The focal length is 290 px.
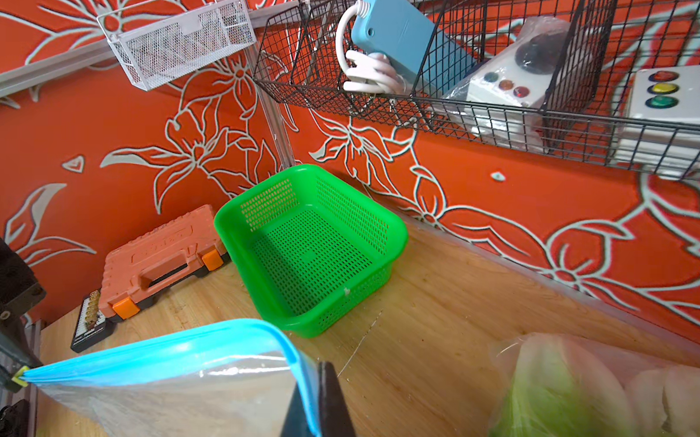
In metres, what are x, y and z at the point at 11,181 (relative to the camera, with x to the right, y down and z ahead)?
(-0.680, -0.068, 0.512)

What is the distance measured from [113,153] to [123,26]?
255mm

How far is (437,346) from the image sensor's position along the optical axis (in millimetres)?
440

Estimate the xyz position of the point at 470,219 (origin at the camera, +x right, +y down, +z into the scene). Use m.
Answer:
(0.218, 0.001, 0.567)

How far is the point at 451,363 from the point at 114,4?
864 mm

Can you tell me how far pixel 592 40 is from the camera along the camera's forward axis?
0.273m

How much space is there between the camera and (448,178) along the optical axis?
0.557m

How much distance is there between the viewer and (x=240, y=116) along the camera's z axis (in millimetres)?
810

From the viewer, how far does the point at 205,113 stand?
738mm

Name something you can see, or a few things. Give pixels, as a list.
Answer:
- zip (162, 351)

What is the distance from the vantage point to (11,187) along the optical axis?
515mm

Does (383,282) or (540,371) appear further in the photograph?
(383,282)

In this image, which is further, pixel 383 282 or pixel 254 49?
pixel 254 49

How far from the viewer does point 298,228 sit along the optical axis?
2.253 feet

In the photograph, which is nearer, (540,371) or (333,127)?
(540,371)

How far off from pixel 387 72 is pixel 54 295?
862mm

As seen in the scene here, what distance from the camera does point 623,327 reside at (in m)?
0.426

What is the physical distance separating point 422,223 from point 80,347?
0.730 metres
